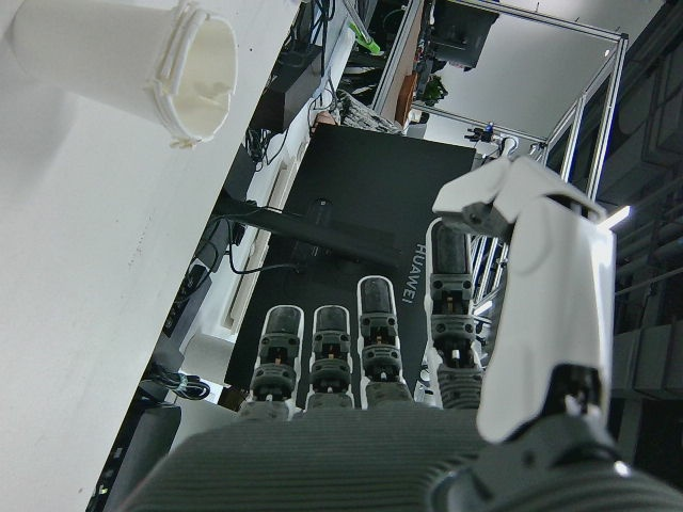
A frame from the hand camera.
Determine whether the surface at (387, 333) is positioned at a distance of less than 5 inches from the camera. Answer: no
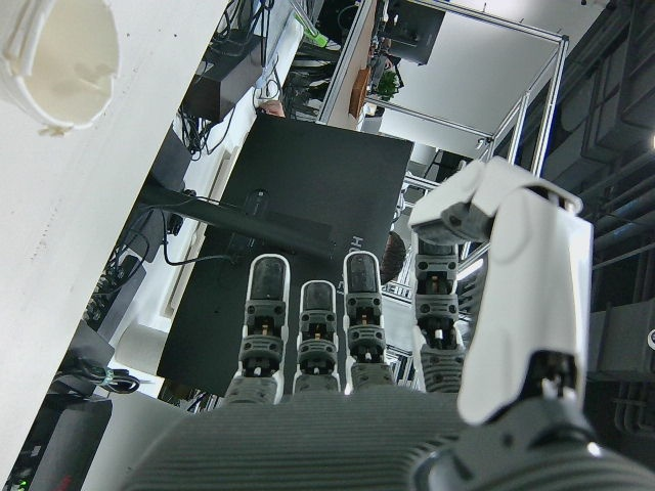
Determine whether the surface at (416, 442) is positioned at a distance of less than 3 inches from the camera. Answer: no
